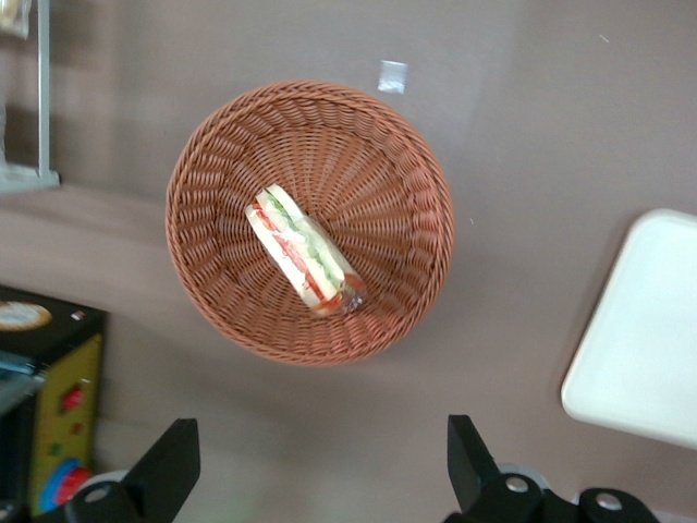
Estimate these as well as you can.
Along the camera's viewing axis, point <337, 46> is 436mm out.
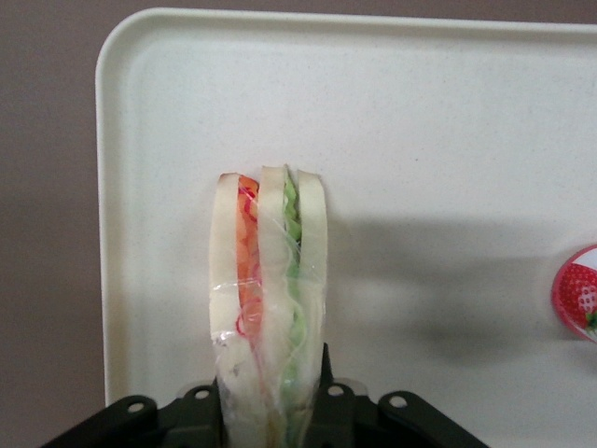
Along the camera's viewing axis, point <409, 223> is 181mm out.
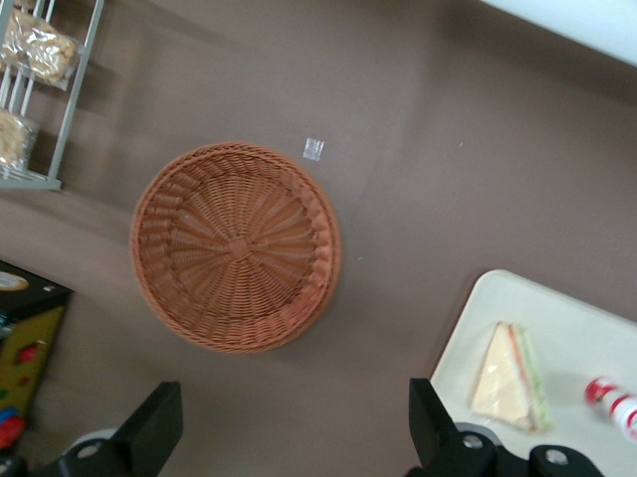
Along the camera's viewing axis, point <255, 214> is 570mm out.
